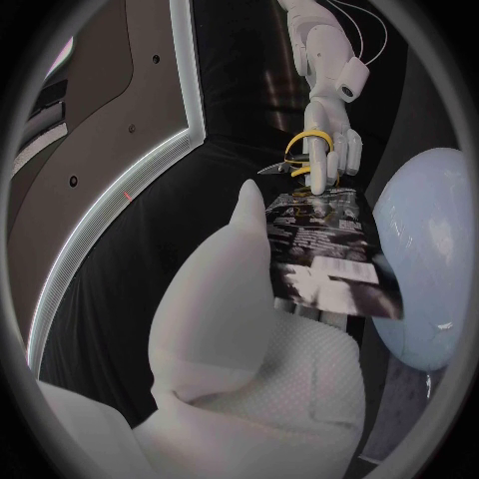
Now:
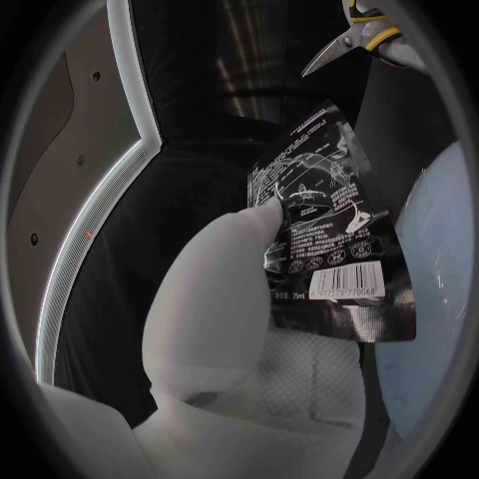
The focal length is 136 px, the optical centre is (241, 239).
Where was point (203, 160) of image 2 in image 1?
[241, 161]
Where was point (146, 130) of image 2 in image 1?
[193, 121]
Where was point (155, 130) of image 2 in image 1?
[201, 123]
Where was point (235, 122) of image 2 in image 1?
[274, 134]
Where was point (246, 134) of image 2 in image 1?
[284, 147]
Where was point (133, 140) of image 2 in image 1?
[181, 126]
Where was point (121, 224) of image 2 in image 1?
[158, 195]
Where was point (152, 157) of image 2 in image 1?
[195, 146]
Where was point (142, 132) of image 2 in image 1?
[190, 121]
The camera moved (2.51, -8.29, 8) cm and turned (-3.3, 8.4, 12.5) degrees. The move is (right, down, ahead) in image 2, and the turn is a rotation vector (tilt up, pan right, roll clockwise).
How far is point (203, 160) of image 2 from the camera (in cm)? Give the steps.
Match in image 1: (241, 161)
Lens distortion: too large to triangulate
Estimated depth ≈ 104.4 cm
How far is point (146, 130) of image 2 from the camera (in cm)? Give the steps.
Match in image 1: (193, 121)
Lens distortion: too large to triangulate
Estimated depth ≈ 93.6 cm
